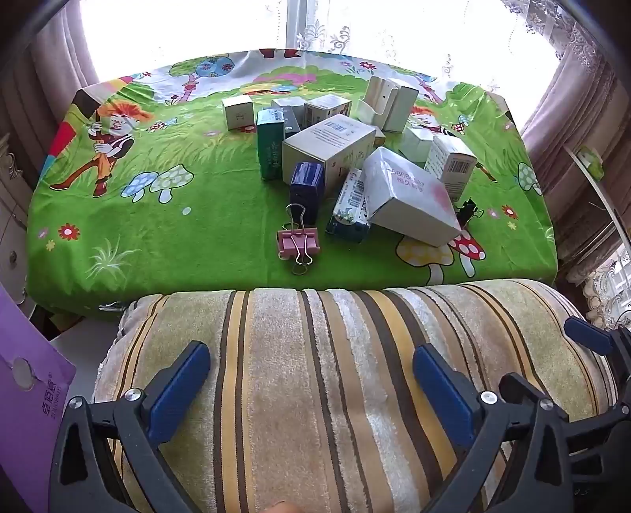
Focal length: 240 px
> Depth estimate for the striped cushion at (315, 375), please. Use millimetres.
Somewhere near 95mm.
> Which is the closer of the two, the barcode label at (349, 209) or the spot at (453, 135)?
The barcode label at (349, 209) is nearer.
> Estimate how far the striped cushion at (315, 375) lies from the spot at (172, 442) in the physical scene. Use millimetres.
Estimated: 68mm.
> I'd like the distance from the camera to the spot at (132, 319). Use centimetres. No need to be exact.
The camera is 13cm from the spot at (132, 319).
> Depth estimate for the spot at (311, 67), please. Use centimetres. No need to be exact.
The depth is 43cm.
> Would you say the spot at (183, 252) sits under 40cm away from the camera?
Yep
